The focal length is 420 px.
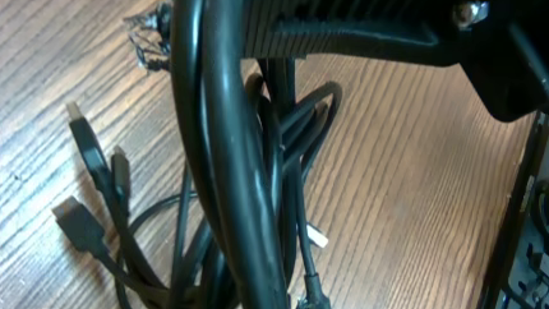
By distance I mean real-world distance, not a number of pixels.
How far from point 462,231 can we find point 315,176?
0.155m

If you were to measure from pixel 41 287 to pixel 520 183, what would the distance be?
0.421m

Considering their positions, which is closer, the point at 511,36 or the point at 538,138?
the point at 511,36

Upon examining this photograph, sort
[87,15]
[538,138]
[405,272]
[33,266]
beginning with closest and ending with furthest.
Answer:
1. [33,266]
2. [87,15]
3. [405,272]
4. [538,138]

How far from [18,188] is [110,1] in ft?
0.462

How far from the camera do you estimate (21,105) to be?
0.254 metres

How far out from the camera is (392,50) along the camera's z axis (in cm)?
9.8

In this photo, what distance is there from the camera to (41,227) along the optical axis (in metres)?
0.238

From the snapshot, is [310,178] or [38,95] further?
[310,178]

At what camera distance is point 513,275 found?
1.119 ft

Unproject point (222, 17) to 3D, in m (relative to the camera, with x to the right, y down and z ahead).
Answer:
(-0.007, -0.019, 0.058)

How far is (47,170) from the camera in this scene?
24.9 cm

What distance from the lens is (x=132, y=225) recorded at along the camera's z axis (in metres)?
0.258

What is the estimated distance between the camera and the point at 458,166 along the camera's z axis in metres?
0.389

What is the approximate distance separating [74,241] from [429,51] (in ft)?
0.702

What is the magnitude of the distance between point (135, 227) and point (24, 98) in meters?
0.102

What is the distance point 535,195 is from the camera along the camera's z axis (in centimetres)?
37.8

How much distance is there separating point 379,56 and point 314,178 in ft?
0.738

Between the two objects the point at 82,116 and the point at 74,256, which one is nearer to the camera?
the point at 74,256

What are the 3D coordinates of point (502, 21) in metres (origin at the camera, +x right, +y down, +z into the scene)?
(0.053, -0.031, 0.095)

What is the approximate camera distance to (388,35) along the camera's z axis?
0.306 feet

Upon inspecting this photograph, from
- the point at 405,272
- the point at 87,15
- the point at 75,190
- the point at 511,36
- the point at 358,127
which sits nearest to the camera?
the point at 511,36

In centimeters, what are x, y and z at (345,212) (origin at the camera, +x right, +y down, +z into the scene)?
(5.6, 4.6, 32.3)
